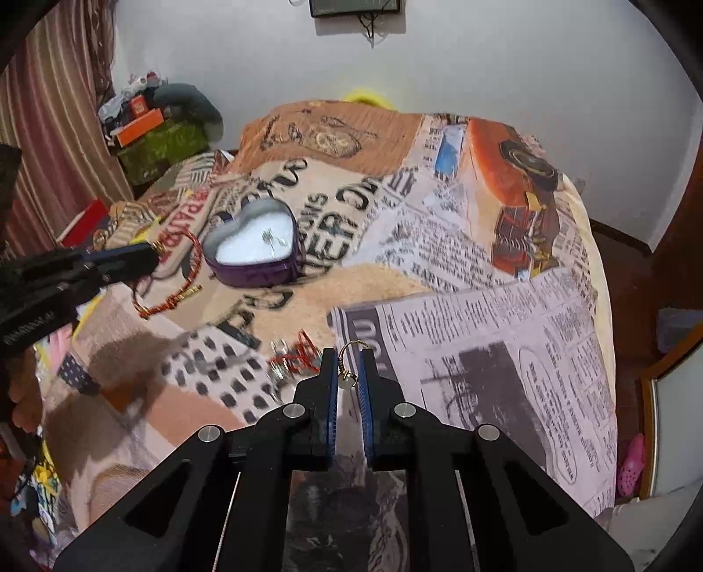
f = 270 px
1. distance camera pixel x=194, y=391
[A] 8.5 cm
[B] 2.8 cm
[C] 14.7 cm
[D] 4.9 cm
[C]
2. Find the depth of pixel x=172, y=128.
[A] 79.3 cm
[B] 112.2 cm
[B]
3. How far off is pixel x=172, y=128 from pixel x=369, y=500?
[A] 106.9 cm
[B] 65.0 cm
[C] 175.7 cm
[C]
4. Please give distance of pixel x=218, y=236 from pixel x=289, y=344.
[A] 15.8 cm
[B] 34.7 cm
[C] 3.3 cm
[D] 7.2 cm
[A]
